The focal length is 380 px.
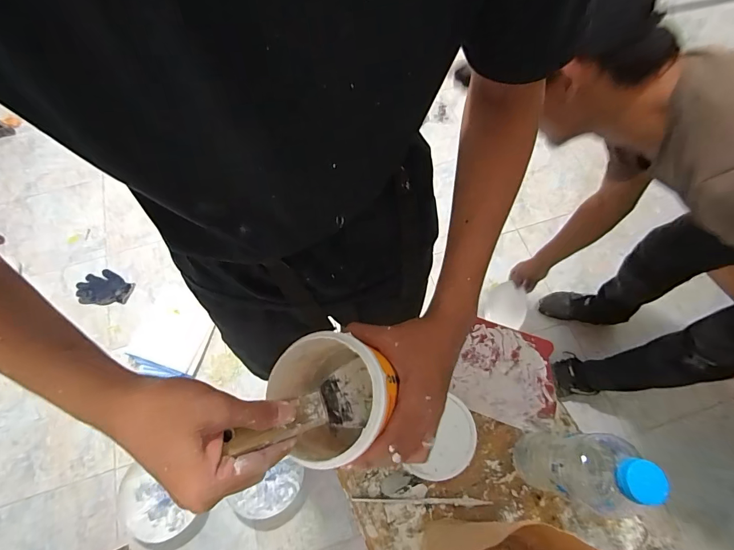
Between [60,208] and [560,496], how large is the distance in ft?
6.732

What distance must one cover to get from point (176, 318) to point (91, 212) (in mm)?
701

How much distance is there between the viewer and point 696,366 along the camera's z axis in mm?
895

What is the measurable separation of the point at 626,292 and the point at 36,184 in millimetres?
2451

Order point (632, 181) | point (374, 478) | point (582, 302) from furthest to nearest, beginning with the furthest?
point (582, 302), point (632, 181), point (374, 478)

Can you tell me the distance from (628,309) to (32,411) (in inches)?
79.68

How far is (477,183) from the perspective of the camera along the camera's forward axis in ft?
1.210

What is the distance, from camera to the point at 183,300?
139.9 cm

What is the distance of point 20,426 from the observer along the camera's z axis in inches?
51.17

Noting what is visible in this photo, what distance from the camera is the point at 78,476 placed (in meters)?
1.218

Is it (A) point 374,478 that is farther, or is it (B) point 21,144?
(B) point 21,144

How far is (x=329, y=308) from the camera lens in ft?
1.506

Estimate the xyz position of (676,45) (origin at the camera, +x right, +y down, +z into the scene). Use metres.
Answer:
(0.411, -0.305, 0.500)

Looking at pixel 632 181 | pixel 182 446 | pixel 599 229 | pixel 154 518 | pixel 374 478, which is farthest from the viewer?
pixel 154 518

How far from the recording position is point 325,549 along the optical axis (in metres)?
1.145

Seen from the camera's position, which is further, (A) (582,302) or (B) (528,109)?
(A) (582,302)

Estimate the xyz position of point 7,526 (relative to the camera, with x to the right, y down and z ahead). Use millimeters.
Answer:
(-1119, 785, 1172)

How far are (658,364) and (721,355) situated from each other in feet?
0.620

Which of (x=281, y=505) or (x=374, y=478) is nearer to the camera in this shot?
(x=374, y=478)

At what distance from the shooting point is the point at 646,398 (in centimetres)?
138.8

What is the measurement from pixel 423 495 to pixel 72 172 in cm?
207.1

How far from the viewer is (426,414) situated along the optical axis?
32.6cm

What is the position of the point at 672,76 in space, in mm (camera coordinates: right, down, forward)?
(403, -263, 497)
